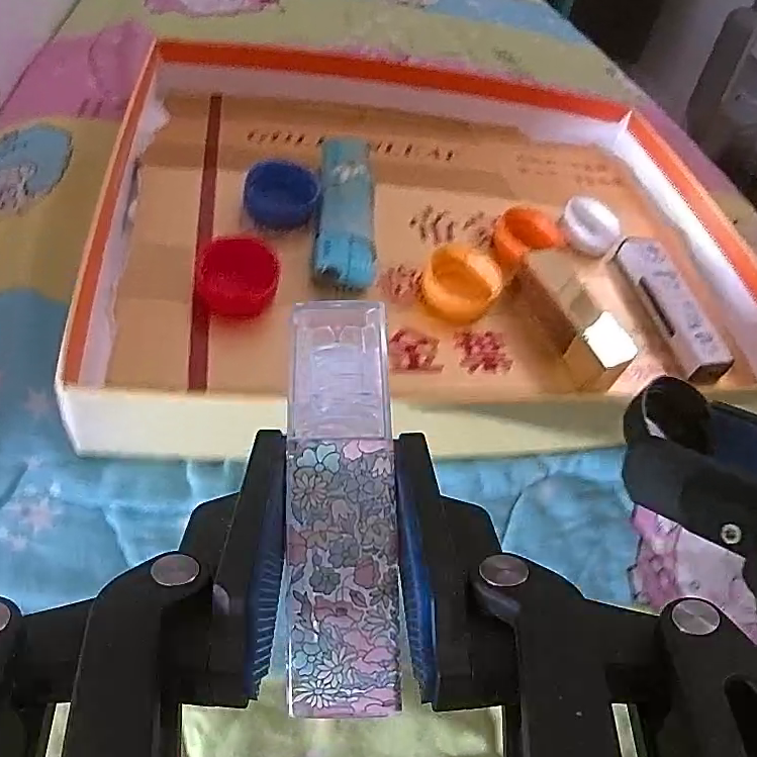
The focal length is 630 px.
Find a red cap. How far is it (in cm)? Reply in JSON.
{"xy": [237, 276], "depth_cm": 22.3}
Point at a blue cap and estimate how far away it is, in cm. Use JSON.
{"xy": [279, 195], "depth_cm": 25.7}
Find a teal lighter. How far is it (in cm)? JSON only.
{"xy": [348, 223], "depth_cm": 24.5}
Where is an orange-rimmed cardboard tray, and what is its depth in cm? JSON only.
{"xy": [180, 423], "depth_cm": 16.2}
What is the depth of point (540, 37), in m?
0.558
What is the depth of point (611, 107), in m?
0.371
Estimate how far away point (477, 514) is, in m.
0.095
